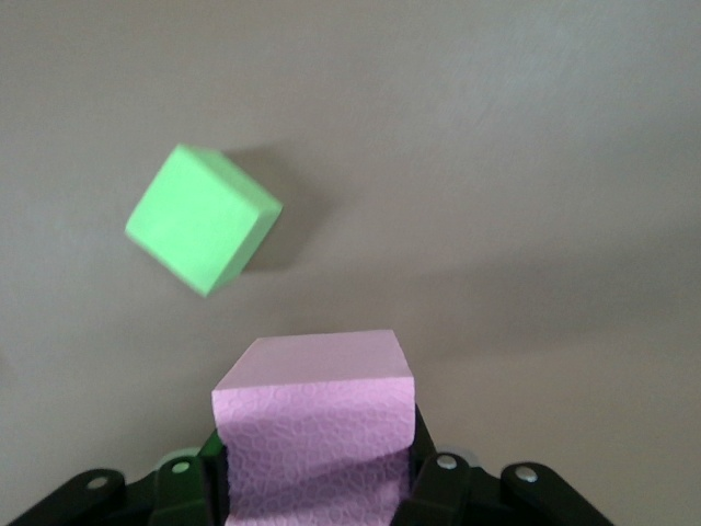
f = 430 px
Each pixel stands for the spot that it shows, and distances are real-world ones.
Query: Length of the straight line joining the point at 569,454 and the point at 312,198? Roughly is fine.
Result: 261 millimeters.
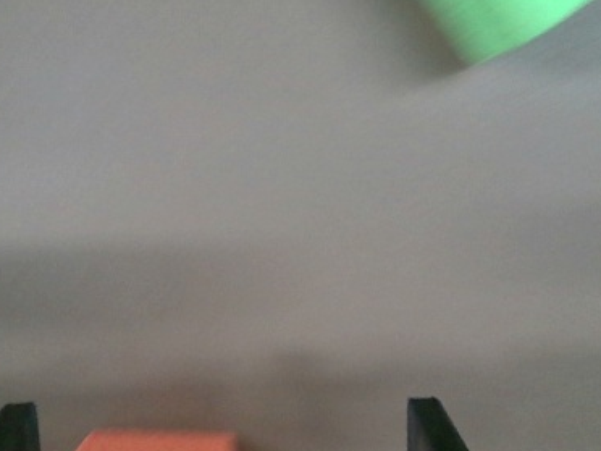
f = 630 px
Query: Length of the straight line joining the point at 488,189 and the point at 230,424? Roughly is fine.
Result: 136 millimeters.
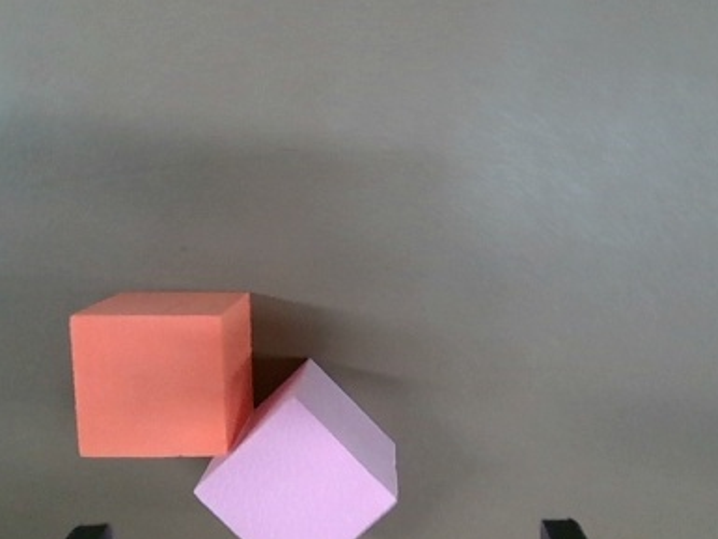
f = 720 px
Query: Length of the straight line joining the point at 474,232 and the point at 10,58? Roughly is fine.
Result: 233 millimeters.
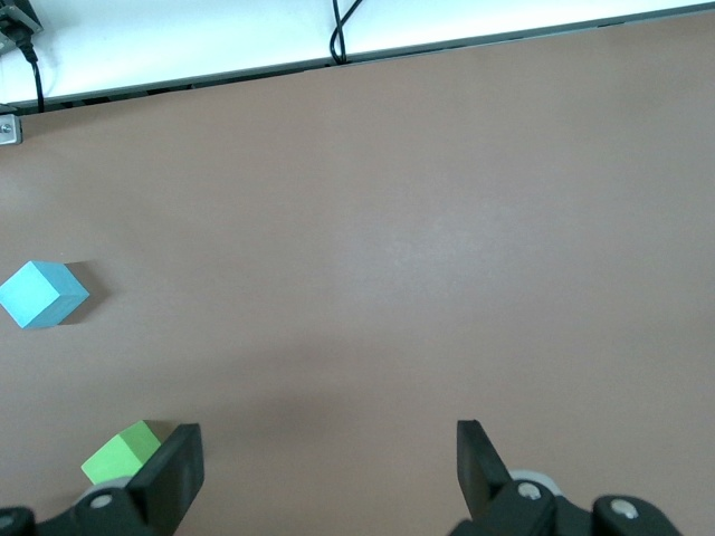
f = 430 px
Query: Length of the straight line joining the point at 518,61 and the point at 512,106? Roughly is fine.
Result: 66 millimeters.
